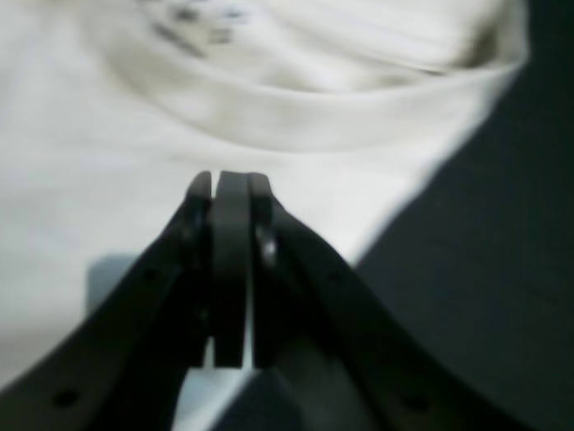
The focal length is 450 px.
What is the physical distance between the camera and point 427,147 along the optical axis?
0.183 m

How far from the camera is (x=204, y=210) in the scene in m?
0.101

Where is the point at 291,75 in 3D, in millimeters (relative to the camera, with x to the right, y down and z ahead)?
(1, -53, 176)

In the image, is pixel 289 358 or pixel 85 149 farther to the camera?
pixel 85 149

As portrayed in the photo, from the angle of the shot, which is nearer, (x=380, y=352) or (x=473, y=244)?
(x=380, y=352)

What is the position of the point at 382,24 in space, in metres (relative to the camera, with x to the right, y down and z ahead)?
(0.036, -0.073, 0.181)

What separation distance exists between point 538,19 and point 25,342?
23.8cm

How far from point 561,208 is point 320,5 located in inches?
4.82

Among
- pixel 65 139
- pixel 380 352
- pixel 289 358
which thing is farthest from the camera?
pixel 65 139

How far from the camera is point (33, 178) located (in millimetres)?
169

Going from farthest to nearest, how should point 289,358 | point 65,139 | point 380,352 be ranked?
point 65,139 → point 289,358 → point 380,352

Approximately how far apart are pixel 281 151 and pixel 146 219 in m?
0.059

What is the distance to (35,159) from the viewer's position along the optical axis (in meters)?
0.169

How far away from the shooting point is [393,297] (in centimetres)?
18.0

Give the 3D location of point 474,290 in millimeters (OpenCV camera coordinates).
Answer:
(72, 30, 183)

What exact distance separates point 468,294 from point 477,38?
9.9 cm

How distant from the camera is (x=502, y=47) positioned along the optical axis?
0.186 m

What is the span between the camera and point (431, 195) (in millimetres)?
183

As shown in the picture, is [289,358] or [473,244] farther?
[473,244]

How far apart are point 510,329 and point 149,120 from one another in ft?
0.536

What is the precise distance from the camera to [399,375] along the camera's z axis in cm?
6.2

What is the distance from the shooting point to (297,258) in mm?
87

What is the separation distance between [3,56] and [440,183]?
0.179 metres
